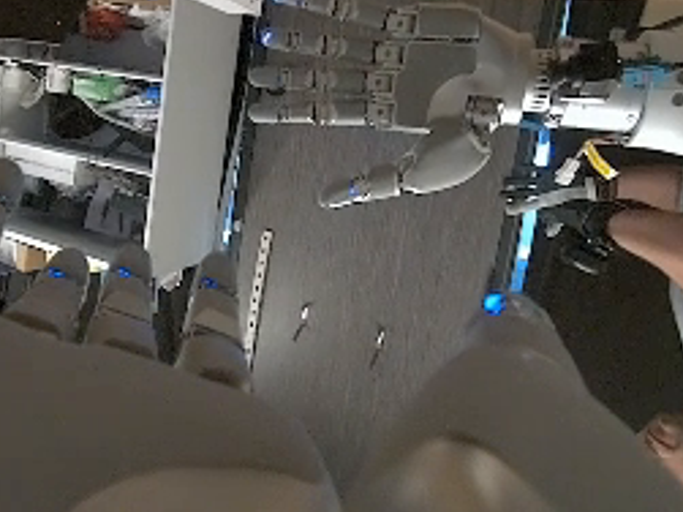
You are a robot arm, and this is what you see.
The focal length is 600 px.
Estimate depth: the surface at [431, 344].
~218.9 centimetres
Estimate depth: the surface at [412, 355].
~221.4 centimetres
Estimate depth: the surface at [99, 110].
~198.5 centimetres
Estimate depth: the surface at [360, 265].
~220.3 centimetres
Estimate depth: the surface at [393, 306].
~219.9 centimetres
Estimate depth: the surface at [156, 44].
~202.0 centimetres
